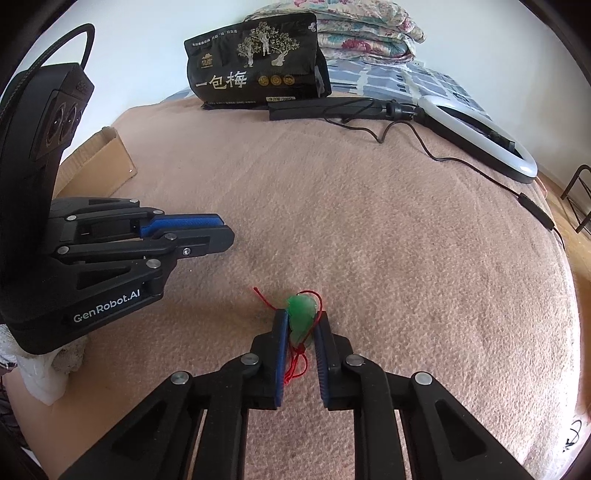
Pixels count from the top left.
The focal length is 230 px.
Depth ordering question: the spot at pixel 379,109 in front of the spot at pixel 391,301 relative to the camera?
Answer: No
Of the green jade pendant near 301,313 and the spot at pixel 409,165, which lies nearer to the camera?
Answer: green jade pendant near 301,313
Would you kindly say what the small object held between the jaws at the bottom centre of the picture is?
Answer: A green pendant with red cord
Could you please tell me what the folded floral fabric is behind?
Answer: The black printed bag
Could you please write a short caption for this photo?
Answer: Robot grippers working over a pink blanket
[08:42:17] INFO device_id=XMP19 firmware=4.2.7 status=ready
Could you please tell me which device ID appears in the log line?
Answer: The device ID in the log line is XMP19.
